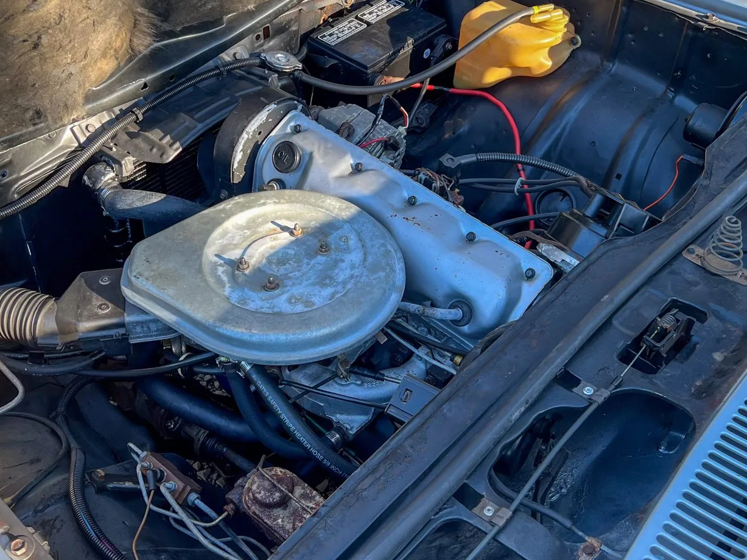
**Question:** Tell me the distance from the viewpoint to the spot at pixel column 497, row 256.
**Answer:** The spot at pixel column 497, row 256 sits 5.3 ft from the camera.

**Question:** distance camera the air filter lid located at column 271, row 277
**Answer:** Judging by eye, the air filter lid located at column 271, row 277 is 5.2 ft from the camera.

**Question:** For the log: distance between the air filter lid located at column 271, row 277 and the aluminum engine cover located at column 413, row 226?
**Answer:** A straight line from the air filter lid located at column 271, row 277 to the aluminum engine cover located at column 413, row 226 would be 0.7 ft long.

**Question:** Is the spot at pixel column 377, row 197 or the spot at pixel column 638, row 300 the nearer one?
**Answer:** Comparing the spot at pixel column 377, row 197 with the spot at pixel column 638, row 300, the nearer to the camera is the spot at pixel column 638, row 300.

